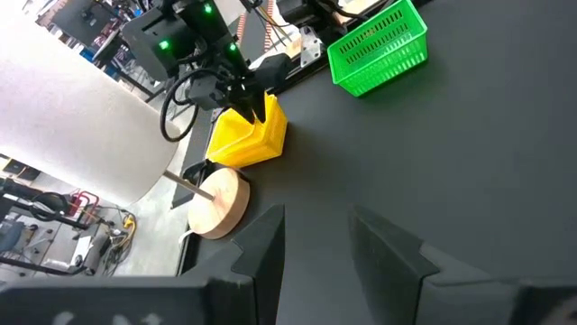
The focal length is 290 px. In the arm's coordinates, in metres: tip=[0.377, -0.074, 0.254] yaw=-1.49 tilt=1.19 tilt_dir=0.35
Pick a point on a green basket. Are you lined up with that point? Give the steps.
Green basket: at (370, 64)
Going straight down, the gripper lands: below the image
Gap right in the image ≈ 0.021 m
Gap up in the image ≈ 0.373 m
Image right, in the arm's axes = (cos(yaw), sin(yaw)) = (cos(-1.49), sin(-1.49)) = (0.081, -0.997)
Image up, in the arm's axes = (-sin(yaw), cos(yaw)) = (0.997, 0.081)
Move = gap right * image right + gap up * image up = 0.021 * (0.081, -0.997) + 0.373 * (0.997, 0.081) = (0.374, 0.009) m
New position = tip + move = (0.377, -0.074) + (0.374, 0.009) = (0.751, -0.065) m
Distance to move = sqrt(0.374^2 + 0.009^2) = 0.374 m
Lined up (within 0.02 m)? 0.374 >= 0.02, so no
